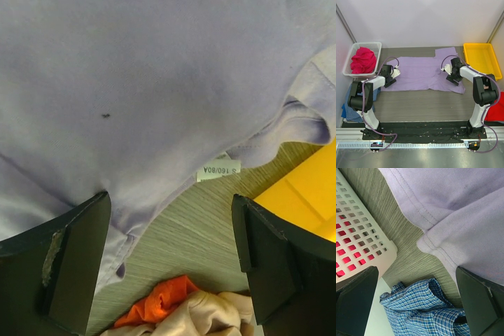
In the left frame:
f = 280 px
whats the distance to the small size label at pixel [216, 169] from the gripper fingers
3.1 centimeters
